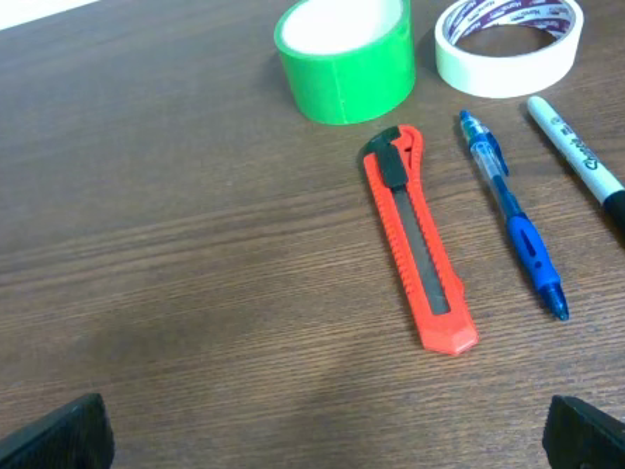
> From the camera's view, which side of the white tape roll at (493, 77) should you push, right or left, to slide it toward the green tape roll at (343, 37)?
A) left
B) right
B
> Looking from the camera, on which side of the green tape roll at (343, 37) would you fail to find the white tape roll at (493, 77), right or left?
A) left
B) right
A
